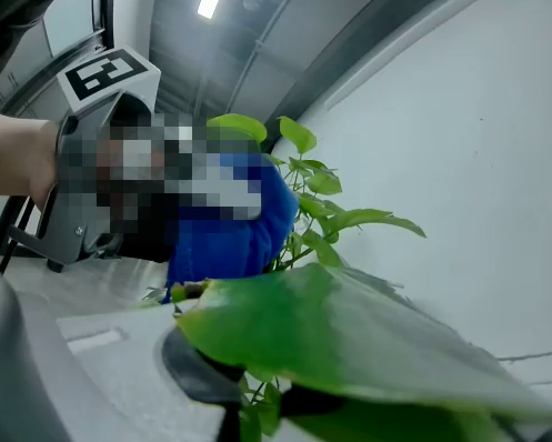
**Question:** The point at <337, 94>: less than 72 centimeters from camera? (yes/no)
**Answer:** No

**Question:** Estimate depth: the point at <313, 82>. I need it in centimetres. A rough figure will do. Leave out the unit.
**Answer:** 162

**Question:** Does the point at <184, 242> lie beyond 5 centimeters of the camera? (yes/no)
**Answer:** Yes

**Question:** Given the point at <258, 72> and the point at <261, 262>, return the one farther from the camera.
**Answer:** point at <258, 72>

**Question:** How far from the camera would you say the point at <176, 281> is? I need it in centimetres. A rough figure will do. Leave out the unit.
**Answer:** 10

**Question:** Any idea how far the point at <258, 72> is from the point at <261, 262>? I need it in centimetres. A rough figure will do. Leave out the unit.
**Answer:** 211

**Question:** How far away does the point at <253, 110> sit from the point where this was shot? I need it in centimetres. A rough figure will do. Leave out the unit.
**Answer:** 192

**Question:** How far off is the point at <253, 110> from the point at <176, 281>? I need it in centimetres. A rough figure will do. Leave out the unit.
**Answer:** 238

